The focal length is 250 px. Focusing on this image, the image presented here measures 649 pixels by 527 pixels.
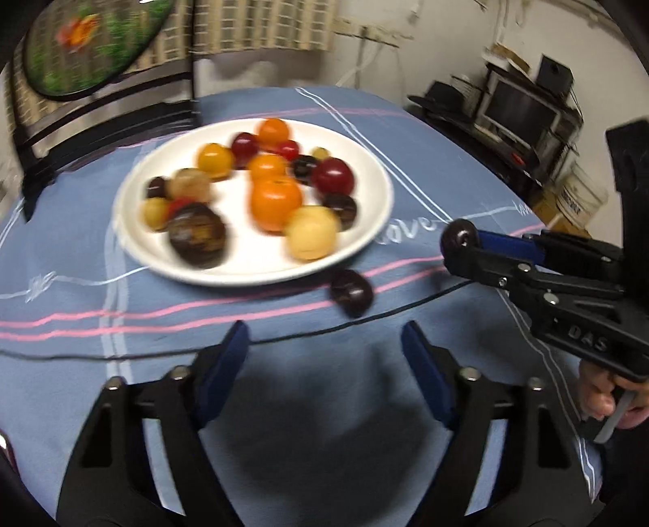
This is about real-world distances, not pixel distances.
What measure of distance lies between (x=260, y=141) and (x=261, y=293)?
0.625 ft

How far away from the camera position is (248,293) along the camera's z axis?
15.9 centimetres

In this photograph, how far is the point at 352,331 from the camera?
15.3cm

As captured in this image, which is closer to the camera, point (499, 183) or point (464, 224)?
point (464, 224)

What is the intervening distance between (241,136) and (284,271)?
0.174 metres

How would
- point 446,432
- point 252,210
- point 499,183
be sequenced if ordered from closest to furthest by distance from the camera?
point 446,432
point 252,210
point 499,183

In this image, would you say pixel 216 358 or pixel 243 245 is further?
pixel 243 245

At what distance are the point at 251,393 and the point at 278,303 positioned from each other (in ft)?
0.199

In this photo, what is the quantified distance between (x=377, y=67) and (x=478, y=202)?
1038 mm

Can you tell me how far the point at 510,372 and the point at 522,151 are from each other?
52.20 inches

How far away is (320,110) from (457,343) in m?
0.393

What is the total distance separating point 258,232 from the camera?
0.191m

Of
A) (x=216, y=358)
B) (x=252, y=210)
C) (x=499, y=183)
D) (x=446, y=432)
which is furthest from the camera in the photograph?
(x=499, y=183)

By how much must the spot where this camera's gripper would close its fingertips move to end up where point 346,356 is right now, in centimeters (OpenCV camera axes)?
(1.4, 2.5, 1.1)

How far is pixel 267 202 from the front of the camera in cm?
16.8

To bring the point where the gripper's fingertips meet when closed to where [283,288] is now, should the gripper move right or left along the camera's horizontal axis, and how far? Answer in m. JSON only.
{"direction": "left", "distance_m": 0.027}

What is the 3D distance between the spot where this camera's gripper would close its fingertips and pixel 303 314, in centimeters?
2.9

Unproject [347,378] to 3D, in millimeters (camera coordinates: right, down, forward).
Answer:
(14, 71, 134)

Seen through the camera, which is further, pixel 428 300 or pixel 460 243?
pixel 428 300

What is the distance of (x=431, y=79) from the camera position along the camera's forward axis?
100.8 centimetres

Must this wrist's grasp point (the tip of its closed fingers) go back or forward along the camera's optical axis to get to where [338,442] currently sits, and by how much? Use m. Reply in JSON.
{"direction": "back", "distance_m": 0.023}

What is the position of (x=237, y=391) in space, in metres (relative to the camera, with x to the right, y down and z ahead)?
(-0.049, 0.076, 0.120)

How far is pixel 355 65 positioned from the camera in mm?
866

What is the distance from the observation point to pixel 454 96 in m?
0.850

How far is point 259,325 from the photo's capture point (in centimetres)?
14.7

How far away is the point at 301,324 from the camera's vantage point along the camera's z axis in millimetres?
152

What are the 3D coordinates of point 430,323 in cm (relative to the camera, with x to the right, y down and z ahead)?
(7.5, 4.7, 16.2)
